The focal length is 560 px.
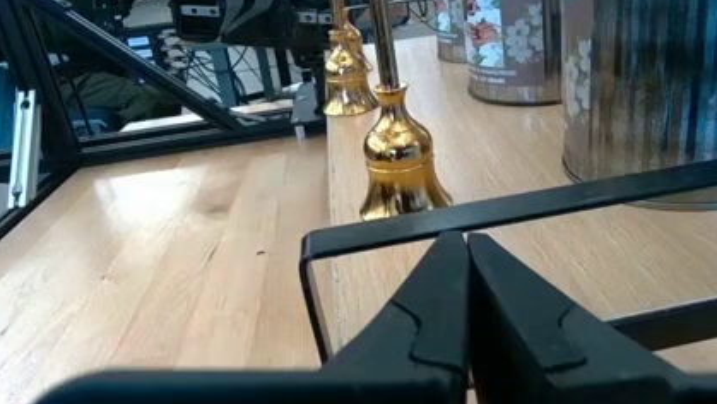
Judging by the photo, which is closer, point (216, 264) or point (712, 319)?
point (712, 319)

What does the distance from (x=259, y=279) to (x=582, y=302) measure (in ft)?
1.115

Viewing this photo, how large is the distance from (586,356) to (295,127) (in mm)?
702

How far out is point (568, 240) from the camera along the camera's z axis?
0.152 m

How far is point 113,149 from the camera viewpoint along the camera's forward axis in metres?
0.753

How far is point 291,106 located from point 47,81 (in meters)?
0.300

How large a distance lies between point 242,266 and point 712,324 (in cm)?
38.5

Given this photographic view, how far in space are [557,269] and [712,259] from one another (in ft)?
0.133

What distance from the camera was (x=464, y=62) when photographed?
376 mm

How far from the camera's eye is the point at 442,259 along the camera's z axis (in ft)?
0.298

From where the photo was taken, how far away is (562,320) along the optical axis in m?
0.068

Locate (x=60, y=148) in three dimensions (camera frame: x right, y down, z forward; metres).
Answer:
(-0.373, -0.070, 0.737)

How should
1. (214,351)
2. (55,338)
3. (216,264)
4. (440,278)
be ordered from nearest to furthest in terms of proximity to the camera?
(440,278), (214,351), (55,338), (216,264)

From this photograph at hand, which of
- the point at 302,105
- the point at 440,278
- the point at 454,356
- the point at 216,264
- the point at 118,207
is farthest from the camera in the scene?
the point at 302,105

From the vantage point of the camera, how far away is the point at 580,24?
0.544ft

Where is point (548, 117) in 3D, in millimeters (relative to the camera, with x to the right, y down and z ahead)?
(93, -41, 261)

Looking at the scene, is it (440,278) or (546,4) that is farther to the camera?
(546,4)

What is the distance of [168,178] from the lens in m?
0.669

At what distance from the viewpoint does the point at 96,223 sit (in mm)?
591

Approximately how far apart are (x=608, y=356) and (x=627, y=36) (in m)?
0.124

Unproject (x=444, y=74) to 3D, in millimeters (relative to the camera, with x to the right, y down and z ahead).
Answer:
(57, -84, 360)

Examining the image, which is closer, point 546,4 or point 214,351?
point 546,4

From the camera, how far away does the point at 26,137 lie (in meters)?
0.689
